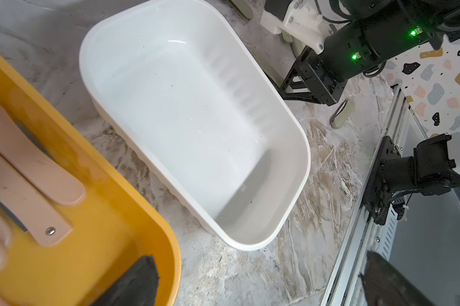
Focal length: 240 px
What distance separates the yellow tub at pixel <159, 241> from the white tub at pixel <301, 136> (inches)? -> Roughly 7.5 in in a straight line.
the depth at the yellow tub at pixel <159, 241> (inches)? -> It's about 7.8 in away.
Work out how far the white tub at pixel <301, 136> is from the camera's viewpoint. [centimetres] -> Close to 30.8 cm.
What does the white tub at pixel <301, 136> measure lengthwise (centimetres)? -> My estimate is 24.2 cm.
